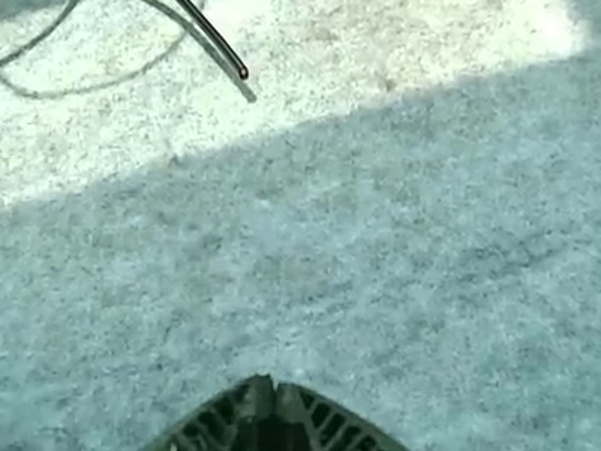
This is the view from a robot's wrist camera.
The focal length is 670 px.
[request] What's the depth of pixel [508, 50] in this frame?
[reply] Approximately 22.7 cm.
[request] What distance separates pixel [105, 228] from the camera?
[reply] Approximately 22.1 cm.
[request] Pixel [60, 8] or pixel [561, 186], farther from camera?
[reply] Pixel [60, 8].
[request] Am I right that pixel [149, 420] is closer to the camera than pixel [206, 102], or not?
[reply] Yes.
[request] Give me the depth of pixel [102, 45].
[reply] Approximately 26.6 cm.
